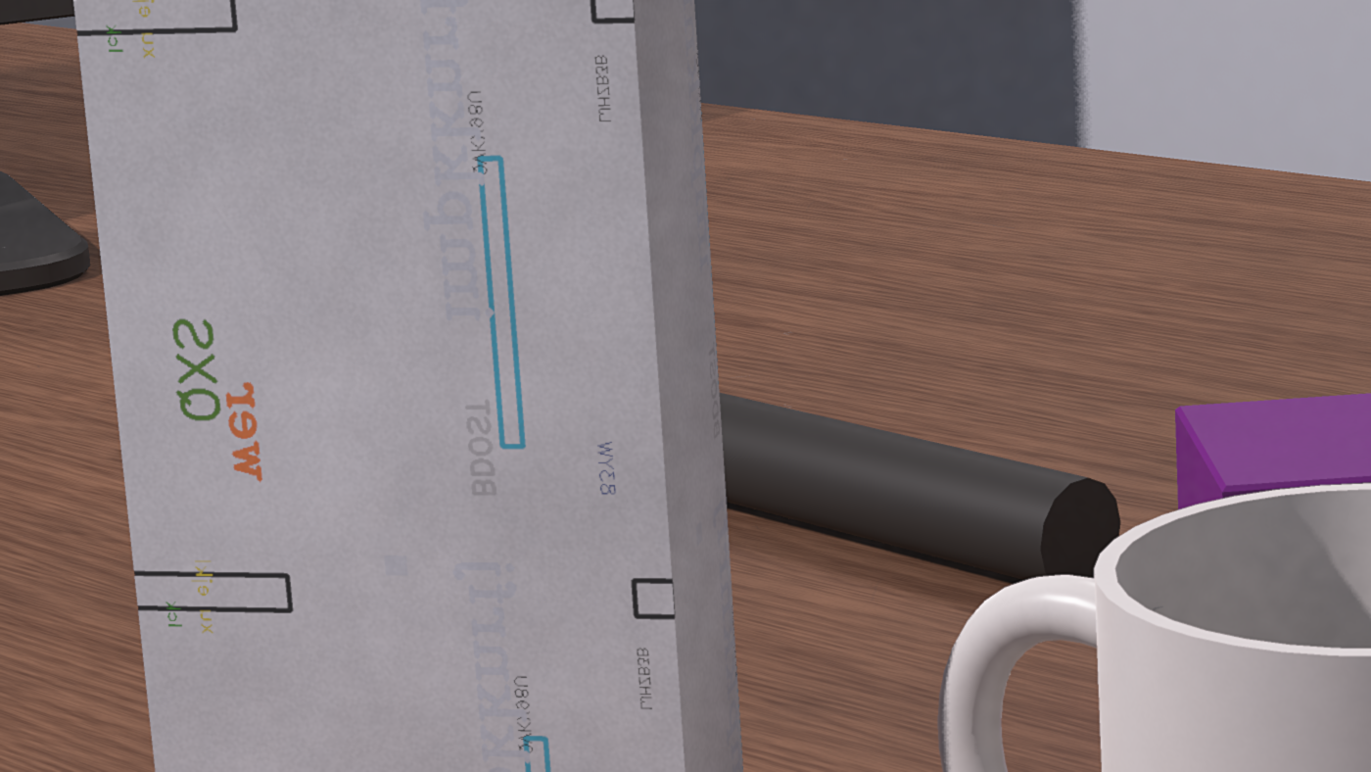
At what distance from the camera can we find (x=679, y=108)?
577mm

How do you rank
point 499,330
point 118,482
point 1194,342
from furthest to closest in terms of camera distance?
point 1194,342 → point 118,482 → point 499,330

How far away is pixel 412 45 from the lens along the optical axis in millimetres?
561

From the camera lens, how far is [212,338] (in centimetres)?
58.1

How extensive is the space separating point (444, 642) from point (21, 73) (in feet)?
3.296

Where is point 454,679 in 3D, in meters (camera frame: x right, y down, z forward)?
(-0.036, 0.046, 0.586)

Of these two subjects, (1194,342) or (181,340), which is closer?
(181,340)

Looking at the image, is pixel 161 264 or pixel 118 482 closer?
pixel 161 264

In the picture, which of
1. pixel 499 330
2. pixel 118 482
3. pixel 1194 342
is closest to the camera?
pixel 499 330

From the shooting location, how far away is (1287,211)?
1150 mm

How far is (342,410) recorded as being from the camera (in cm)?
57.9

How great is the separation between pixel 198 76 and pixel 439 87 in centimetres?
3.8

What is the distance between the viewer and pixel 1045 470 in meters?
0.806

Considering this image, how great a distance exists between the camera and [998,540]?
0.802 m

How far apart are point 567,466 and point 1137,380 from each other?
1.376 ft

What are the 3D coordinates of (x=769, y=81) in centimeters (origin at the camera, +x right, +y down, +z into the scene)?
(3.6, -13.1, 162.0)

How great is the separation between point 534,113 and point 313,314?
0.159 feet

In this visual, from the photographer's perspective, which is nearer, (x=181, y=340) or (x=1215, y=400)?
(x=181, y=340)

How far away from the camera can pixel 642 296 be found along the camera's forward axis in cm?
56.2

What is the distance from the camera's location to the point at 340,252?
1.877ft

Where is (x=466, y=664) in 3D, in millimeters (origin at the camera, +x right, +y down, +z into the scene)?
(-34, 43, 585)

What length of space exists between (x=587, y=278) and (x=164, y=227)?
0.067m

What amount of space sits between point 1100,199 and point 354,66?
64.5 centimetres
